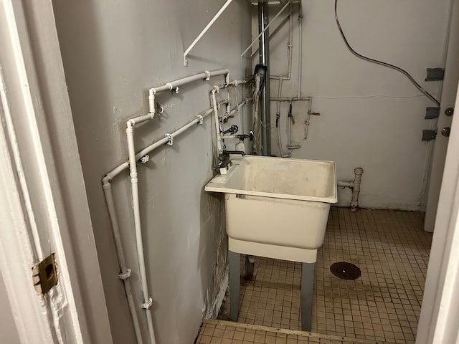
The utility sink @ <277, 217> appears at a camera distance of 2.28 m.
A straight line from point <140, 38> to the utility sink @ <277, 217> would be 1.07 m long.
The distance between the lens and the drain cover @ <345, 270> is 3.05 m.
